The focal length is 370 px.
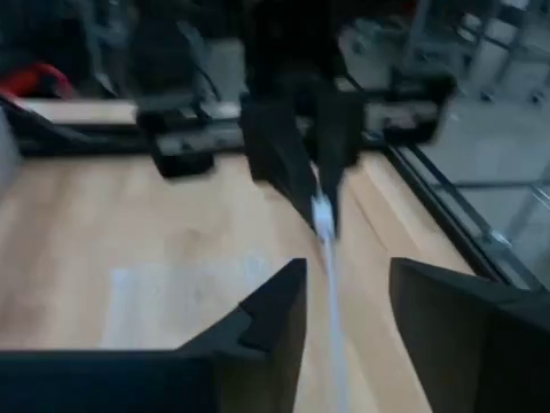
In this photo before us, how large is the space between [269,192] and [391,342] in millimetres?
259

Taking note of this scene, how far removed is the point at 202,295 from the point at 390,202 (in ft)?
0.971

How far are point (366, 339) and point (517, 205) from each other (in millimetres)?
1848

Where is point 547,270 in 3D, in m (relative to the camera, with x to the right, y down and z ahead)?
(1.131, 0.265, 1.425)

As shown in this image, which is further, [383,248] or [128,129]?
[128,129]

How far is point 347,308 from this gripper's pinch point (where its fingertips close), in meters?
0.284

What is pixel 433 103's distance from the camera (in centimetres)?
22.4

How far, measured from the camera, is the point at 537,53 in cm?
291.3

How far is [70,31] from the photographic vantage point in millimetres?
2329

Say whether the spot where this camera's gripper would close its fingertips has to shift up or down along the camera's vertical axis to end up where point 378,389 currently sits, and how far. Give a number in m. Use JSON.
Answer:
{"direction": "down", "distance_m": 0.136}

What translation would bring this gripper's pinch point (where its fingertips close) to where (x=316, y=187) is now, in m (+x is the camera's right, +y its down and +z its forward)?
(-0.001, -0.029, 0.073)

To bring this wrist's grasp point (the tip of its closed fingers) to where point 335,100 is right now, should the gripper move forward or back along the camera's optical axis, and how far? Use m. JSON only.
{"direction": "forward", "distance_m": 0.090}

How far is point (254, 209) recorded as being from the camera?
0.491m

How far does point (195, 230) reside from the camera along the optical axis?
451 millimetres

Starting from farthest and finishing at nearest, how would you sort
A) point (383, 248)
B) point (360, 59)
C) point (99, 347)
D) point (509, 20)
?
point (360, 59) > point (509, 20) > point (383, 248) > point (99, 347)

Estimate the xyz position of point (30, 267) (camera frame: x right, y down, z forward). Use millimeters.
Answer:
(-241, 61, 392)

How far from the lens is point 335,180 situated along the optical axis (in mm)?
178

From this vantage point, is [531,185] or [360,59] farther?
[360,59]

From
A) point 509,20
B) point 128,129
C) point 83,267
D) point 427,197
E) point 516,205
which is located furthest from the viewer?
point 509,20

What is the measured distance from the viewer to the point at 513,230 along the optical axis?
131.4 centimetres

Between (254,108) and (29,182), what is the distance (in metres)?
0.425

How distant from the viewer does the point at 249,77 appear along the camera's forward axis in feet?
0.700

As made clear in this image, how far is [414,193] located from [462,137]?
7.155ft

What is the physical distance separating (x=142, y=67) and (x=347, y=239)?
0.319 metres

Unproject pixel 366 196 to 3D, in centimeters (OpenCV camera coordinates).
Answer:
(13.4, -1.4, 53.1)

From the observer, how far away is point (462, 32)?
3.239m

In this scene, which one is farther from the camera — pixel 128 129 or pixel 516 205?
pixel 516 205
